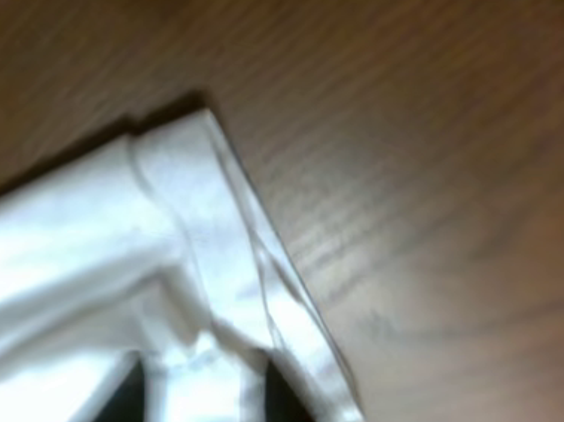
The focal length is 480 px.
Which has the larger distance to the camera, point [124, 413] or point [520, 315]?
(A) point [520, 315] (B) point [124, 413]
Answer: A
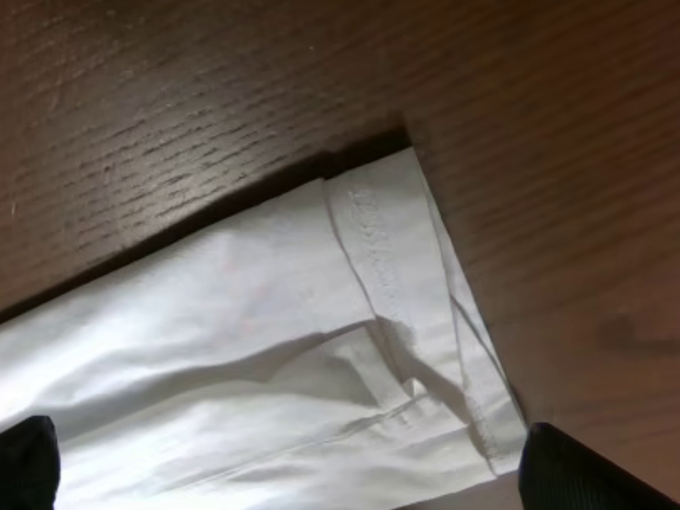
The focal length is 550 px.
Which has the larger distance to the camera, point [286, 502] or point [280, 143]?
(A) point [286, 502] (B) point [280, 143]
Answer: A
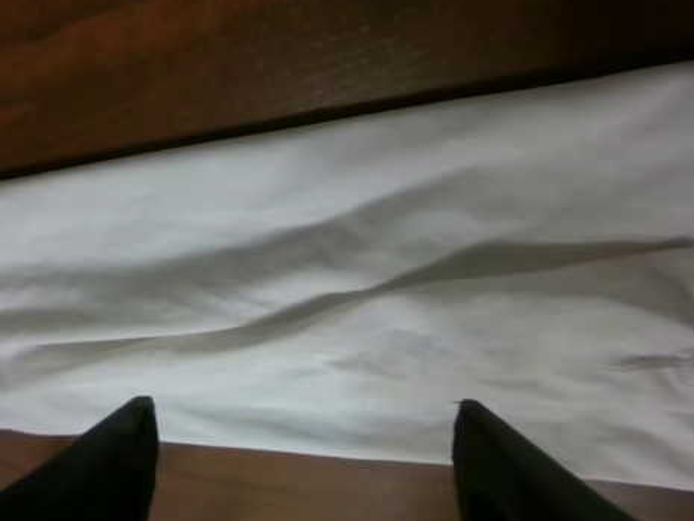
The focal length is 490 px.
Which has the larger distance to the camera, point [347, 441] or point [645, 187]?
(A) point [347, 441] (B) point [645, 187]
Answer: A
